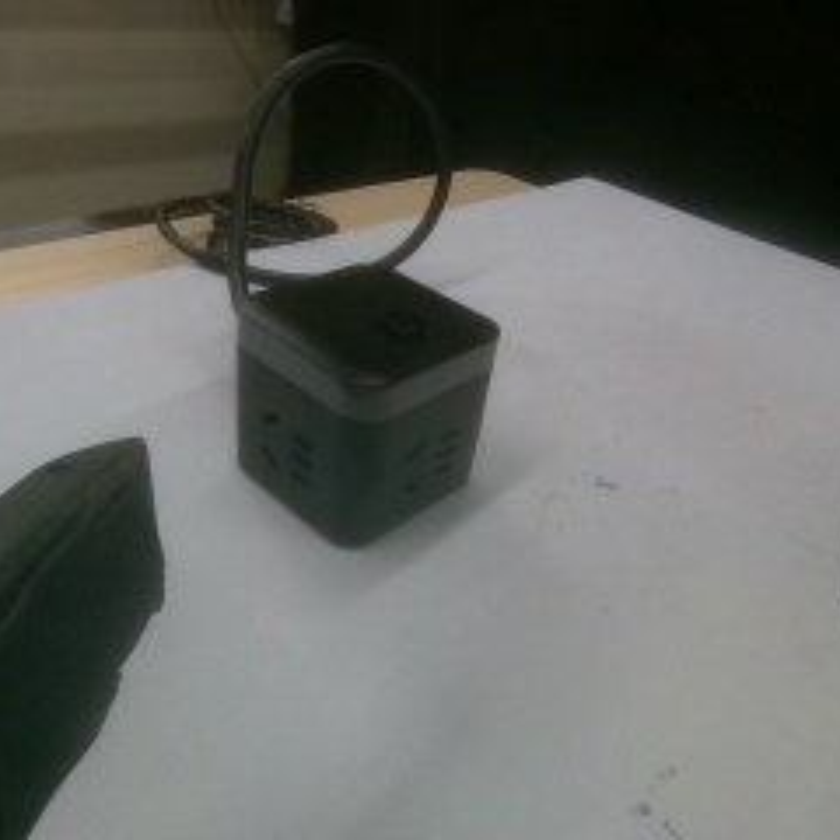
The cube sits 19.5 cm from the camera.
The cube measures 7.3 cm across.
